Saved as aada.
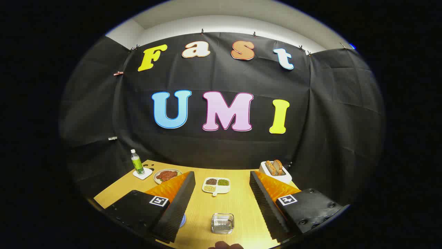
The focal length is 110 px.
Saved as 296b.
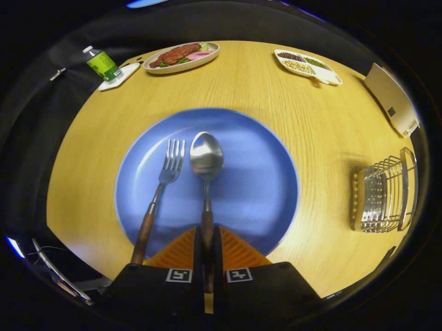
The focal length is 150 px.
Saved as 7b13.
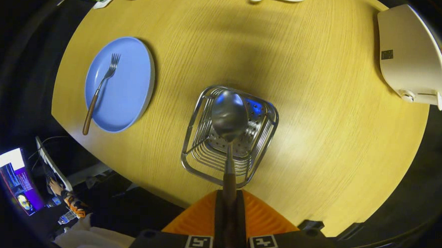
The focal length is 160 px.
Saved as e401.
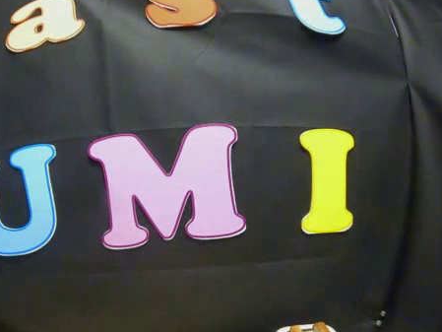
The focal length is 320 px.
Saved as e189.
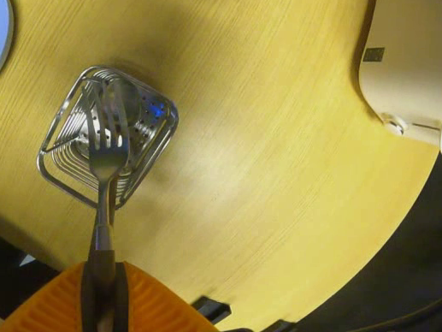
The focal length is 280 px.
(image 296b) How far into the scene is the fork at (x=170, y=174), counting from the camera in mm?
171 millimetres.
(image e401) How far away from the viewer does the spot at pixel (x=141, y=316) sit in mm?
745 millimetres.
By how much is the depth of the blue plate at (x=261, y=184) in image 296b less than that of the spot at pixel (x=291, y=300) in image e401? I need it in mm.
655 millimetres.
